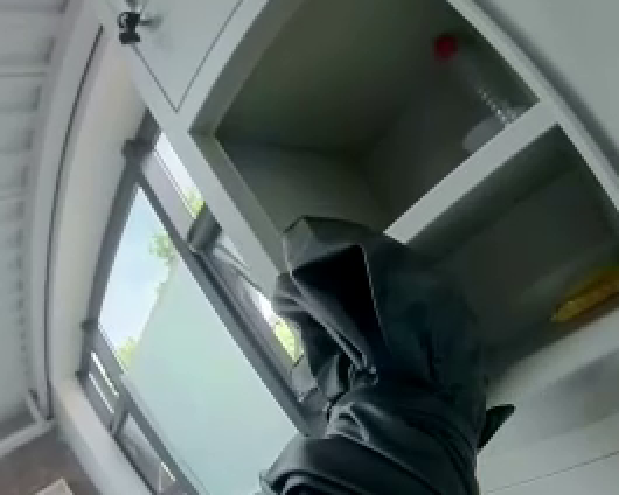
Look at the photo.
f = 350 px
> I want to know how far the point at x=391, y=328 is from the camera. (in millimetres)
103 mm
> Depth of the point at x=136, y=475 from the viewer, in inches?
109.3 in
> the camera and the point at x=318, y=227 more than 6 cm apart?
Yep
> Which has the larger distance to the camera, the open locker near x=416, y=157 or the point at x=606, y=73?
The open locker near x=416, y=157
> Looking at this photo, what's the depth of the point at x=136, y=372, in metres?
2.373 m
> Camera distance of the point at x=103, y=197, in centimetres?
197.7 cm
